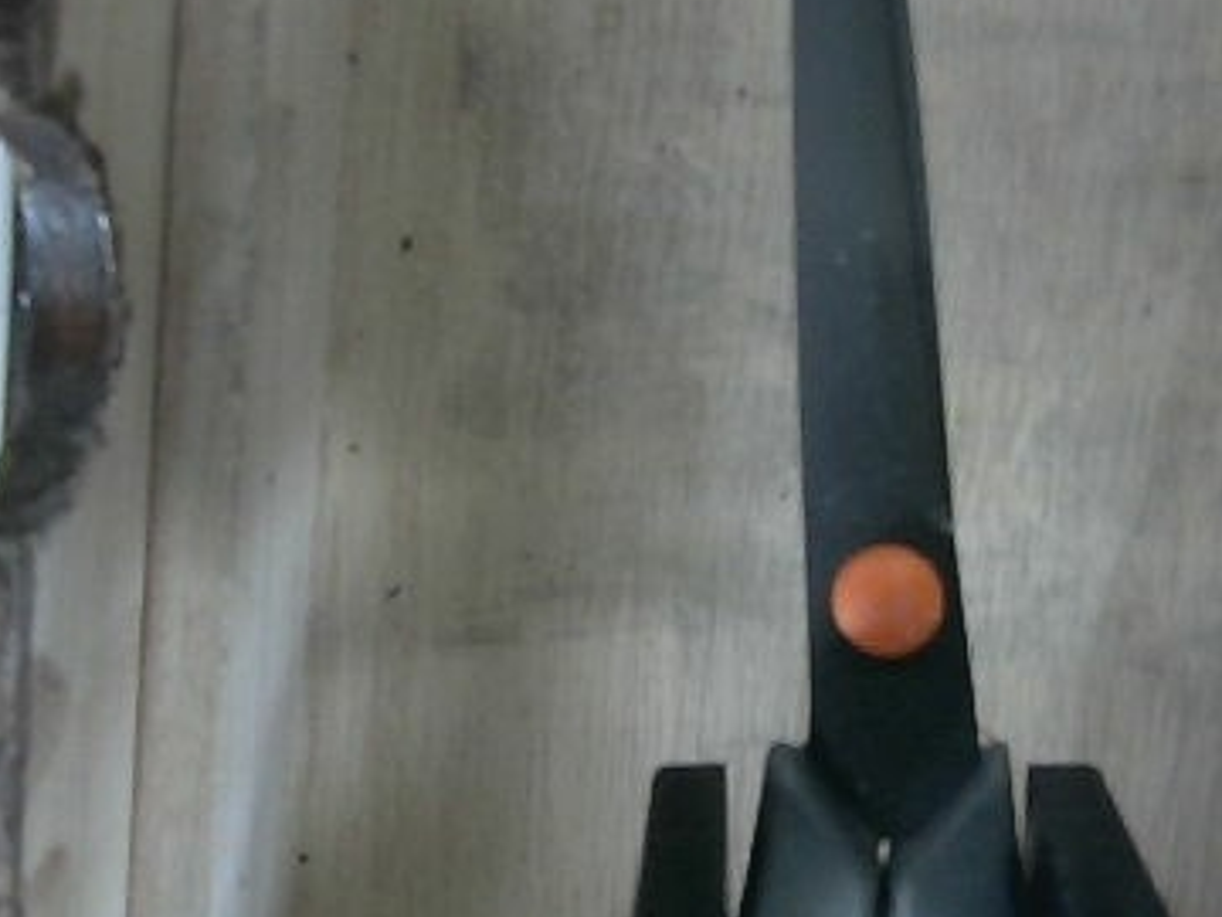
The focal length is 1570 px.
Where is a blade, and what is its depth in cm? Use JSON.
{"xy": [891, 721], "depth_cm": 13.8}
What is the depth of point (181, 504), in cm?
16.9
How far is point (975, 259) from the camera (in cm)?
20.4
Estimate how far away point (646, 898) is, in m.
0.13
